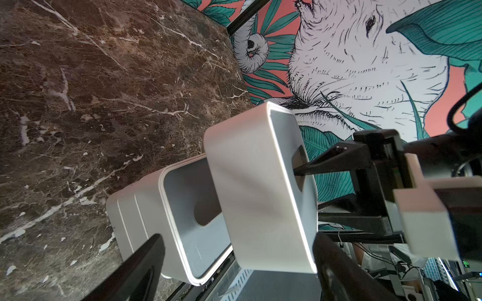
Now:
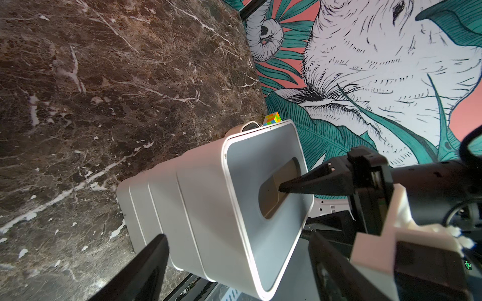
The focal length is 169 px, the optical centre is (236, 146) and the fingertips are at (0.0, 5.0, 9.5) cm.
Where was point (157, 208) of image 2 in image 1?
[143, 218]
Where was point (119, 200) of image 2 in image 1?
[109, 213]
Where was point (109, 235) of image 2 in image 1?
[98, 248]
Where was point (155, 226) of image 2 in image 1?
[142, 236]
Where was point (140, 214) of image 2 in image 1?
[128, 225]
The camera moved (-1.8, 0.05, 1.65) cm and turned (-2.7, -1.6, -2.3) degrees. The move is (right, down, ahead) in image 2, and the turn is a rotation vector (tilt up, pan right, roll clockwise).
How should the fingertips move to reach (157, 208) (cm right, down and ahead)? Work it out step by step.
Same point in image 1: (143, 218)
Lens distortion: small
Without the rotation = (143, 218) rotated by (2.7, 1.6, 2.3) degrees = (148, 204)
Parallax in x = 148 − 157 = -9 px, too small to triangulate
Estimated depth ≈ 18.7 cm
Right of the camera ≈ -8.8 cm
Down from the camera ≈ 6.5 cm
Offset = (right, down, depth) − fingertips = (-8.8, 6.5, 18.7) − (0.0, 5.0, 9.5) = (-8.8, 1.5, 9.2) cm
Is that point where the fingertips would close? no
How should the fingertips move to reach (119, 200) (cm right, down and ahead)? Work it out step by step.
Same point in image 1: (109, 213)
Lens distortion: small
Without the rotation = (109, 213) rotated by (2.7, 1.6, 2.3) degrees = (116, 198)
Parallax in x = 116 − 119 = -3 px, too small to triangulate
Estimated depth ≈ 25.8 cm
Right of the camera ≈ -17.8 cm
Down from the camera ≈ 7.7 cm
Offset = (right, down, depth) − fingertips = (-17.8, 7.7, 25.8) − (0.0, 5.0, 9.5) = (-17.8, 2.7, 16.3) cm
Is that point where the fingertips would close? no
